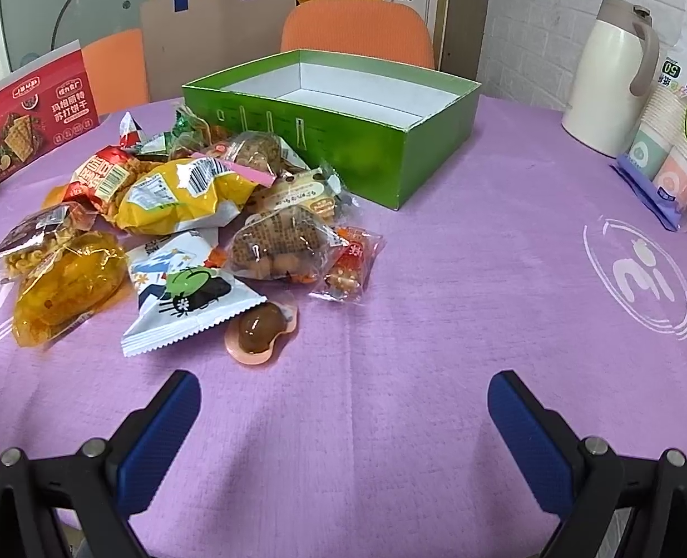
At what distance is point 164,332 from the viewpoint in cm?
15.4

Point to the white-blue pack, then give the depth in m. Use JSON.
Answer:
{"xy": [179, 292], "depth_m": 0.160}

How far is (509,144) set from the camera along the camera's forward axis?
1.194 ft

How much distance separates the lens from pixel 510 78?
75.6 centimetres

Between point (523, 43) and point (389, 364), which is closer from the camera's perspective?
point (389, 364)

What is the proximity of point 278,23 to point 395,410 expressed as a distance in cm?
88.8

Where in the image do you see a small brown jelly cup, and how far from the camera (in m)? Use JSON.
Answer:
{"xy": [260, 329], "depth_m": 0.172}

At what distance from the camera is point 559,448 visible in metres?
0.063

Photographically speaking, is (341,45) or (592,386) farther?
(341,45)

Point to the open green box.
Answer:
[334,110]

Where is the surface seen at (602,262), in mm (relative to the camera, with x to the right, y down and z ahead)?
(221, -13, 231)

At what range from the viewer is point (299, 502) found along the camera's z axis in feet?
0.415

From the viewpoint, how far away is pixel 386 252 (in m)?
0.231

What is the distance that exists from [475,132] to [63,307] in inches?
18.00

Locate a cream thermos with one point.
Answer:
[613, 75]

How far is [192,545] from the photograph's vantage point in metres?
0.107

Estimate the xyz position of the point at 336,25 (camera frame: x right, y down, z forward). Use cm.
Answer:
(-1.4, -57.0, 61.8)

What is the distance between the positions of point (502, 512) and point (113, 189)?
1.128 feet

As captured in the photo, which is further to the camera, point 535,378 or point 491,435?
point 535,378

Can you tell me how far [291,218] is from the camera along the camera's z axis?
0.607 feet

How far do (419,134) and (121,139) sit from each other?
314mm
